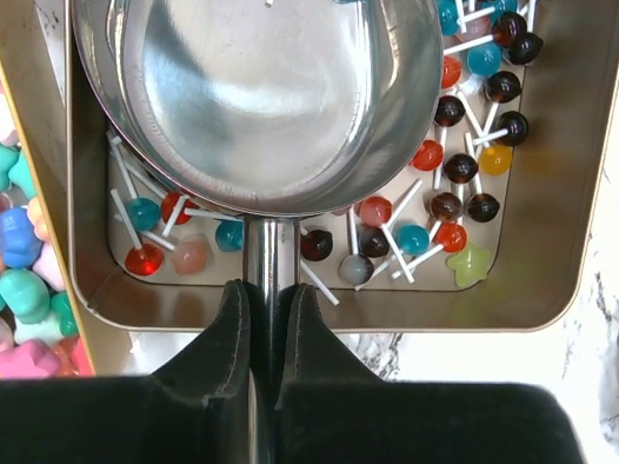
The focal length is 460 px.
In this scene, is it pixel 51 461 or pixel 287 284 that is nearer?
pixel 51 461

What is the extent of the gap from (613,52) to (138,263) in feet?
0.65

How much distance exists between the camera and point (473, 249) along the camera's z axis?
8.75 inches

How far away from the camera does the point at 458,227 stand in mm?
216

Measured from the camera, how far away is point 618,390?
0.27m

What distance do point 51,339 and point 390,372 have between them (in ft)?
0.52

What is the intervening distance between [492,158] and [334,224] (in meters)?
0.08

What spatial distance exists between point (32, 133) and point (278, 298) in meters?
0.10

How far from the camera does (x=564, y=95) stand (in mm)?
184

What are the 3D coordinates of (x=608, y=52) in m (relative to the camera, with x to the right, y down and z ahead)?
(0.105, -0.063, 0.164)

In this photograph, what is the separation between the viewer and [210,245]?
20.0cm

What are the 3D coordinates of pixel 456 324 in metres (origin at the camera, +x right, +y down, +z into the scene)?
(0.057, 0.036, 0.181)

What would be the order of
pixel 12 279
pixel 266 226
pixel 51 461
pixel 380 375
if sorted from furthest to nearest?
1. pixel 380 375
2. pixel 12 279
3. pixel 266 226
4. pixel 51 461

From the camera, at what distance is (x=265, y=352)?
0.09 meters

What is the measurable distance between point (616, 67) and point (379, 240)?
4.23 inches

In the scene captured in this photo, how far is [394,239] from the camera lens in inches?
8.53

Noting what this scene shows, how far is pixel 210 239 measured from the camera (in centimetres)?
20.0

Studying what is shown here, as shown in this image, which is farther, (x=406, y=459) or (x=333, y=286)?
(x=333, y=286)

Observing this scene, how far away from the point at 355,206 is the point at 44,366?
144 millimetres

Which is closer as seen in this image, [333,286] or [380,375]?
[333,286]

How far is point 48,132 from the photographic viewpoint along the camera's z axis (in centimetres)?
16.2

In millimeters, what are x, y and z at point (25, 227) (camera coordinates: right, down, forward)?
(-109, -2, 173)

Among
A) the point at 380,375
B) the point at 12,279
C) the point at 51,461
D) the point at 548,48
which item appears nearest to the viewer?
the point at 51,461
